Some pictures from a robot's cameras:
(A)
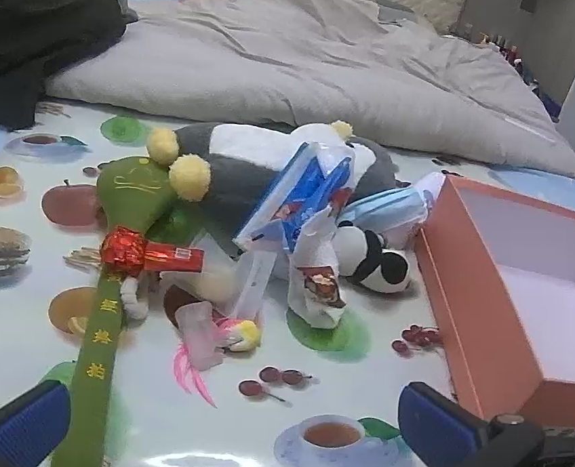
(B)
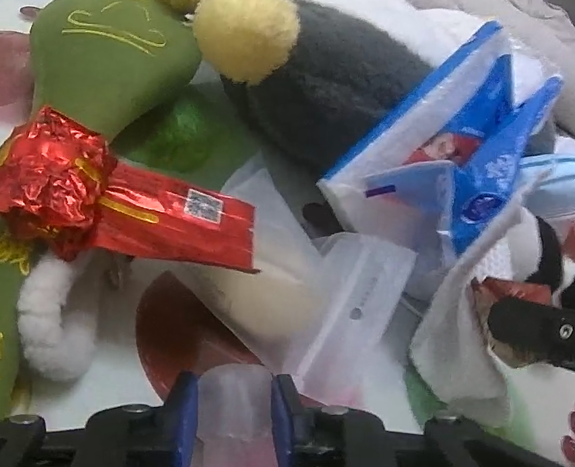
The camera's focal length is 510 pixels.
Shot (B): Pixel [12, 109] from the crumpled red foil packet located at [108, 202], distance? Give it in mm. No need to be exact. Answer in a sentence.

The estimated distance from the crumpled red foil packet located at [108, 202] to pixel [12, 109] is 120 millimetres.

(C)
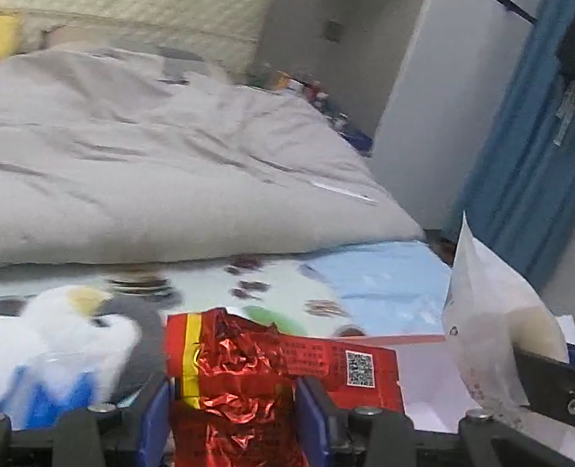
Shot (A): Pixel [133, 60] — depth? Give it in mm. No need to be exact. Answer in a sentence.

Relative to the camera, pixel [133, 60] sits at a depth of 838 millimetres.

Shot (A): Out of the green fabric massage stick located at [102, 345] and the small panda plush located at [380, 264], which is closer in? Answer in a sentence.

Between the green fabric massage stick located at [102, 345] and the small panda plush located at [380, 264], the lens is nearest to the green fabric massage stick.

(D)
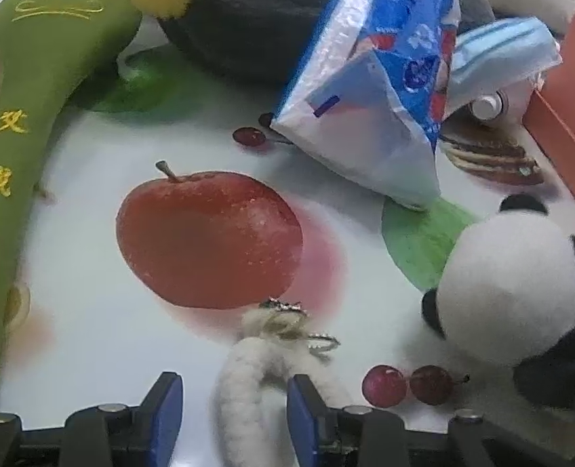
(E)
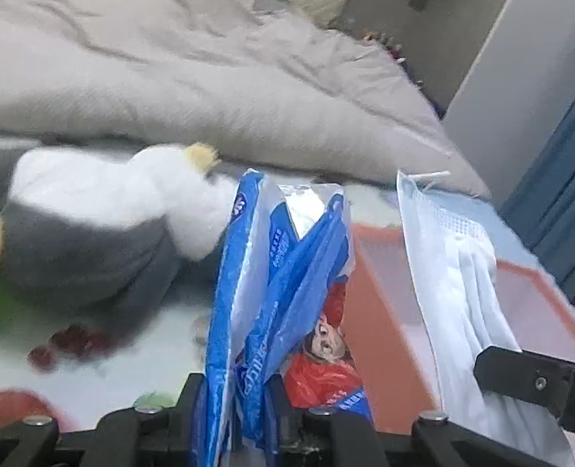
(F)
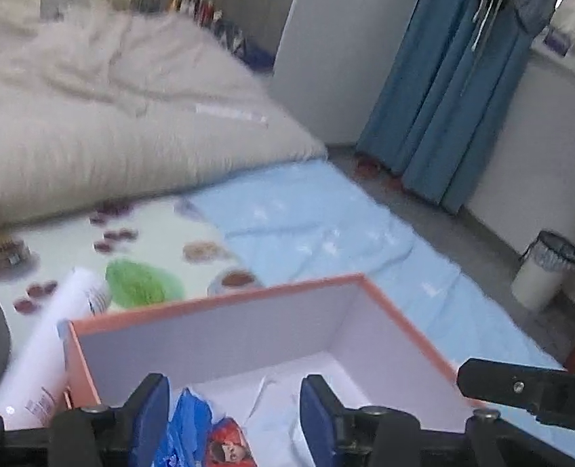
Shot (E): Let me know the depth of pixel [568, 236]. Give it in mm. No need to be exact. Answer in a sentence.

Pixel [568, 236] lies at roughly 2201 millimetres from the camera.

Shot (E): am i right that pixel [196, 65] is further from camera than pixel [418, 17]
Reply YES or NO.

NO

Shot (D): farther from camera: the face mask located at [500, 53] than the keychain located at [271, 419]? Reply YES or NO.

YES

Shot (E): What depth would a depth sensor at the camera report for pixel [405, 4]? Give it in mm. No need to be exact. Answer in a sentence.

Pixel [405, 4] lies at roughly 2103 millimetres from the camera.

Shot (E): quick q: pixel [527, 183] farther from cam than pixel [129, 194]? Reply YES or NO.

YES

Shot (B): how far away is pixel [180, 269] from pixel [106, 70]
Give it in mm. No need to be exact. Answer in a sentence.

The straight-line distance between pixel [106, 70] and pixel [180, 269] is 104 millimetres.

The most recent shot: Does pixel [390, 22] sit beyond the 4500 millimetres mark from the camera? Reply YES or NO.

NO

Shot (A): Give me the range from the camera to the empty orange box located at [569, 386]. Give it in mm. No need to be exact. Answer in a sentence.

Seen from the camera, the empty orange box located at [569, 386] lies at a depth of 360 millimetres.

